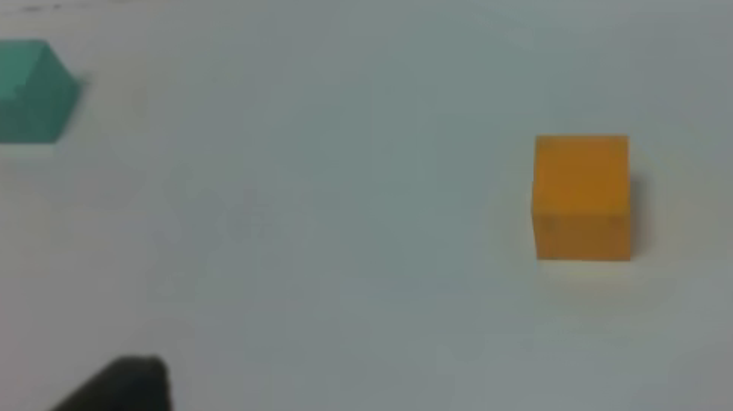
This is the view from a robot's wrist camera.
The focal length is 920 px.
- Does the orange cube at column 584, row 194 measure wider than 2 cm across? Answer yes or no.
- yes
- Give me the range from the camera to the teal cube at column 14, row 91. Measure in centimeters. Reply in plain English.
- Measured from the camera, the teal cube at column 14, row 91 is 46.6 cm away.
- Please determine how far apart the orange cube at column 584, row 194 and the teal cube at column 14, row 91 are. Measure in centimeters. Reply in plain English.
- The real-world distance between the orange cube at column 584, row 194 and the teal cube at column 14, row 91 is approximately 29.1 cm.
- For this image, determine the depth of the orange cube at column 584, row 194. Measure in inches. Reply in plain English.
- Looking through the camera, the orange cube at column 584, row 194 is about 14.9 in away.
